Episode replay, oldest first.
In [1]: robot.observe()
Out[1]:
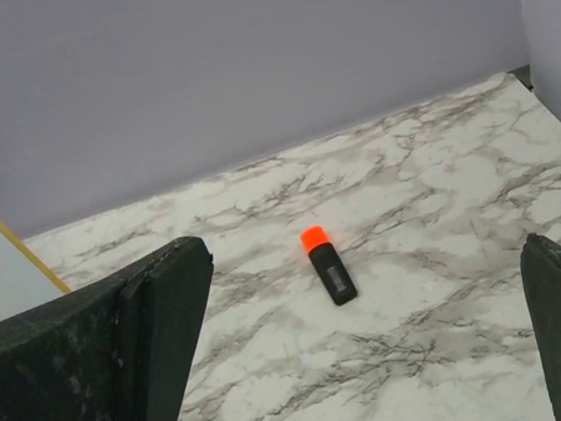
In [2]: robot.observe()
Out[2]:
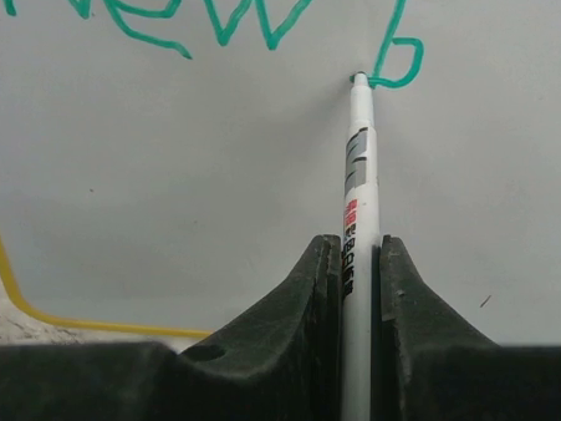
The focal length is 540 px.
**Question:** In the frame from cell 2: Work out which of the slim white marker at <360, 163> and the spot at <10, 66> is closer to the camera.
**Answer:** When the slim white marker at <360, 163> and the spot at <10, 66> are compared by distance to the camera, the closer is the slim white marker at <360, 163>.

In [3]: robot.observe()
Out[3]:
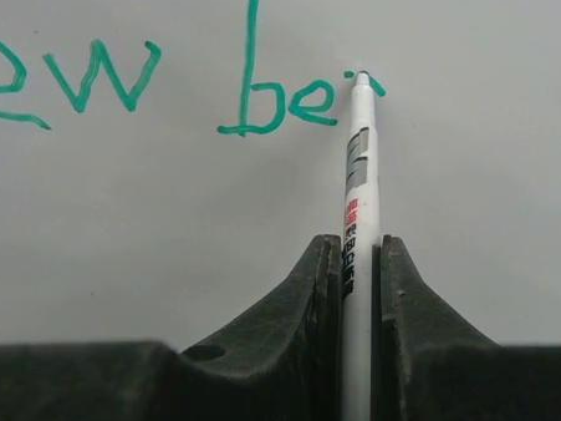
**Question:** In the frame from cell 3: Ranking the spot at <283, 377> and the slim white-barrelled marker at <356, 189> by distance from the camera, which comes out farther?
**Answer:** Of the spot at <283, 377> and the slim white-barrelled marker at <356, 189>, the one with the larger depth is the slim white-barrelled marker at <356, 189>.

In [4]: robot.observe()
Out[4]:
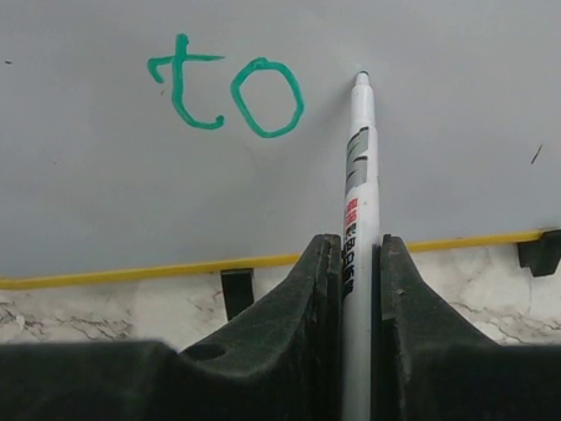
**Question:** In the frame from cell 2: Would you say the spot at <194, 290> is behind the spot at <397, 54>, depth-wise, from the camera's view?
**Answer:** yep

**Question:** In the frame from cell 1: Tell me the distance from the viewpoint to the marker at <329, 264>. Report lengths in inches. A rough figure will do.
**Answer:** The picture puts the marker at <329, 264> at a depth of 21 in.

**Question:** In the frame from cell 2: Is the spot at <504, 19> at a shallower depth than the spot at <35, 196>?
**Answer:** yep

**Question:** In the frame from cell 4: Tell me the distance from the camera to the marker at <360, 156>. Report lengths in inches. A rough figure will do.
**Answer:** The picture puts the marker at <360, 156> at a depth of 6 in.

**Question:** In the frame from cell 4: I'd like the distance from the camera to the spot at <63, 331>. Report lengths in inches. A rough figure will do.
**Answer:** The range from the camera to the spot at <63, 331> is 11 in.

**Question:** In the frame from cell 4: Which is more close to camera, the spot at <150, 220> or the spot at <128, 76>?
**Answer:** From the camera's viewpoint, the closer of the spot at <150, 220> and the spot at <128, 76> is the spot at <128, 76>.

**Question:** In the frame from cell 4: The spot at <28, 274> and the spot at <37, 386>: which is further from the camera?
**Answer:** Comparing the spot at <37, 386> and the spot at <28, 274>, the more distant object is the spot at <28, 274>.

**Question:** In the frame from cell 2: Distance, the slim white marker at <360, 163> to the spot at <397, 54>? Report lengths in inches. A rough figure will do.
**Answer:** The slim white marker at <360, 163> and the spot at <397, 54> sit about 2 in from each other.

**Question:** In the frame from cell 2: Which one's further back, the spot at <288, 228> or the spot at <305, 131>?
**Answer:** From the camera's viewpoint, the farther of the spot at <288, 228> and the spot at <305, 131> is the spot at <288, 228>.

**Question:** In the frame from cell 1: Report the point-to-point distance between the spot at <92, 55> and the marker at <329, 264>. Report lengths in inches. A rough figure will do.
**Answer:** The real-world distance between the spot at <92, 55> and the marker at <329, 264> is approximately 16 in.

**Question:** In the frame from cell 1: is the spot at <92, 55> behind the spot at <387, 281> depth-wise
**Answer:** yep

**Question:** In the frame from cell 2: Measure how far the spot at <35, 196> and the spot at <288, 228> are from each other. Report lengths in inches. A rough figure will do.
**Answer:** Measured point to point, the spot at <35, 196> and the spot at <288, 228> are 4 in apart.

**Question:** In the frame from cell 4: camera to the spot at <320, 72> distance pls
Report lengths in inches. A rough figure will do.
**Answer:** From where the picture was taken, the spot at <320, 72> is about 7 in away.

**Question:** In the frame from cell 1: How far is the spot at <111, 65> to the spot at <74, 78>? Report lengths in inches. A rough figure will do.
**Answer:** The direct distance between the spot at <111, 65> and the spot at <74, 78> works out to 2 in.

